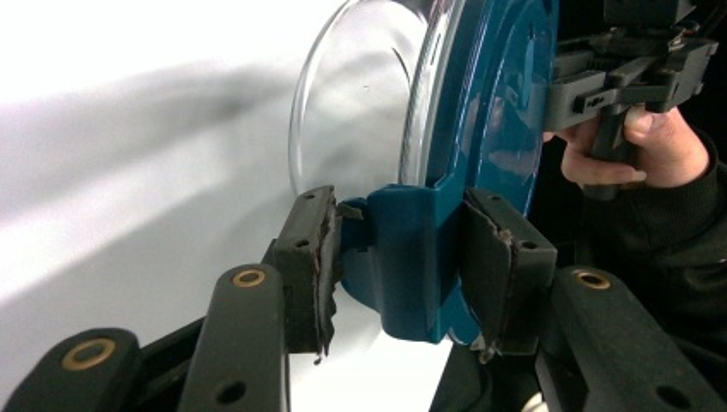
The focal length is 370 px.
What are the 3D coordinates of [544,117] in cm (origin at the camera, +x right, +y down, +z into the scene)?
(9.1, -4.4, 18.6)

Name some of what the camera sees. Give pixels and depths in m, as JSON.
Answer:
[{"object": "teal latch", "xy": [412, 258], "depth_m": 0.098}]

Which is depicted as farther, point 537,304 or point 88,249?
point 88,249

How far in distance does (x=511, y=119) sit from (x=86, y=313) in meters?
0.172

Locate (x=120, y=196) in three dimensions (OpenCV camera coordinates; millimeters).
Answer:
(-93, -4, 142)

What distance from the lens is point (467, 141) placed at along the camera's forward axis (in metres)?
0.101

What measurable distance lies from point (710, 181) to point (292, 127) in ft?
0.987

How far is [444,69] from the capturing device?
0.096 m

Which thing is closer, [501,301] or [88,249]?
[501,301]

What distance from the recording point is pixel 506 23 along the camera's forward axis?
10.9cm

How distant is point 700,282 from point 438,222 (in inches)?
13.50

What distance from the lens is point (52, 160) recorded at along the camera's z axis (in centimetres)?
13.2

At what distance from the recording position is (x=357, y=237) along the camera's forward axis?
108mm

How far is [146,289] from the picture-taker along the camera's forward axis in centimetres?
13.5

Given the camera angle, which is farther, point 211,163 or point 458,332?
point 211,163

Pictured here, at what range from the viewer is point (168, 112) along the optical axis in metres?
0.168

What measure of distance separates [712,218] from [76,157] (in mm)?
403

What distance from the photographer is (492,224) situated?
0.085m
